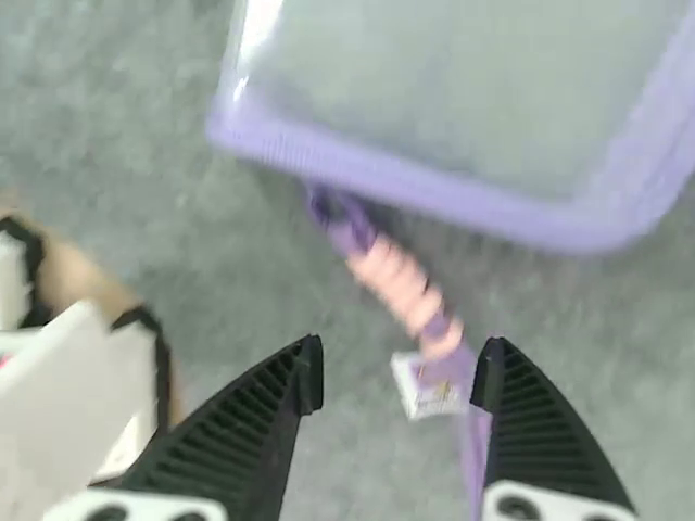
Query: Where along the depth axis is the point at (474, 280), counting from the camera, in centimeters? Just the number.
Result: 17
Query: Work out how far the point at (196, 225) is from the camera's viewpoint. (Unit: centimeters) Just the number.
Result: 17
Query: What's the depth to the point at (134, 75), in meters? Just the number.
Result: 0.15
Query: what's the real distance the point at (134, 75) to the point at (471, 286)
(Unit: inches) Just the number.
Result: 5
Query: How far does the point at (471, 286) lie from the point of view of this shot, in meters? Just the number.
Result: 0.18
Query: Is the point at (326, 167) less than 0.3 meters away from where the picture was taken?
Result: Yep.
